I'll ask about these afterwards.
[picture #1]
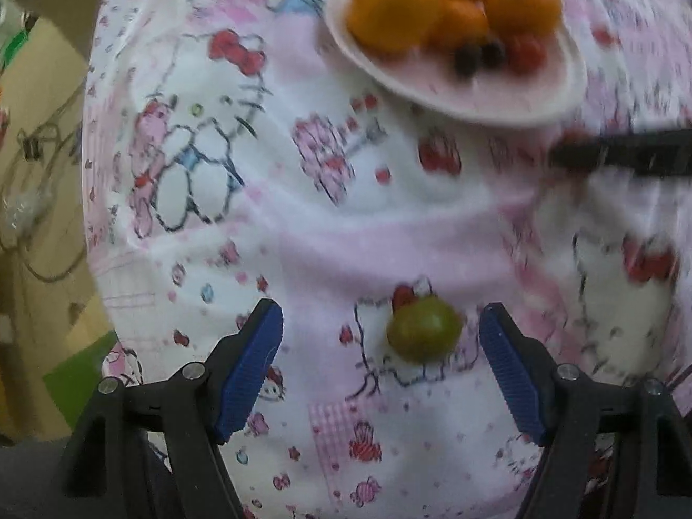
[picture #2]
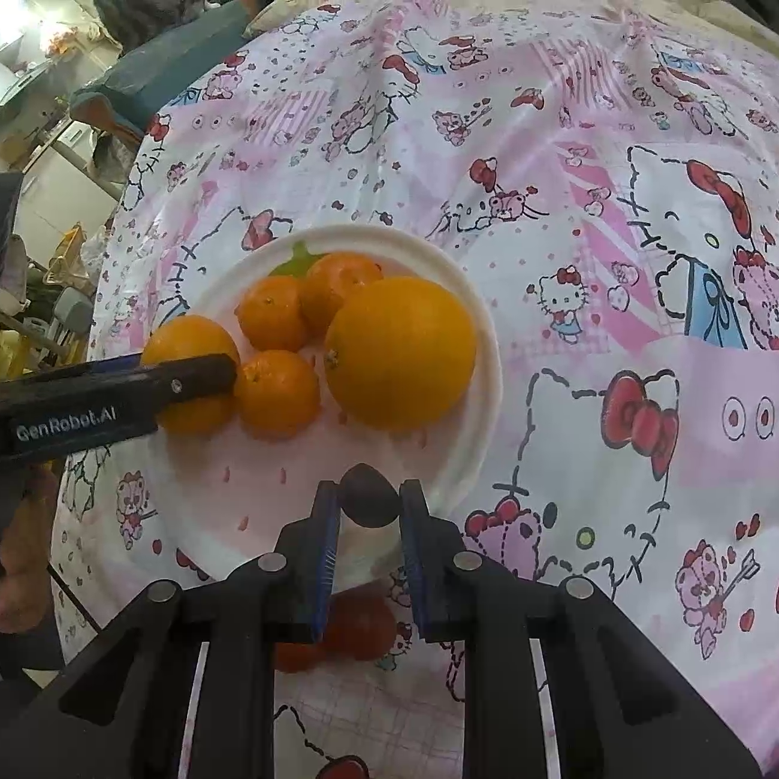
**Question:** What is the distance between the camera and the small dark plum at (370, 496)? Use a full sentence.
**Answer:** The range from the camera to the small dark plum at (370, 496) is 0.122 metres.

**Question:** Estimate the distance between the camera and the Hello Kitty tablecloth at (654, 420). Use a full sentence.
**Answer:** The distance between the lens and the Hello Kitty tablecloth at (654, 420) is 0.106 metres.

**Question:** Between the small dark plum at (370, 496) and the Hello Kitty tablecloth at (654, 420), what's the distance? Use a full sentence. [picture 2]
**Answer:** The segment joining the small dark plum at (370, 496) and the Hello Kitty tablecloth at (654, 420) has a length of 0.108 metres.

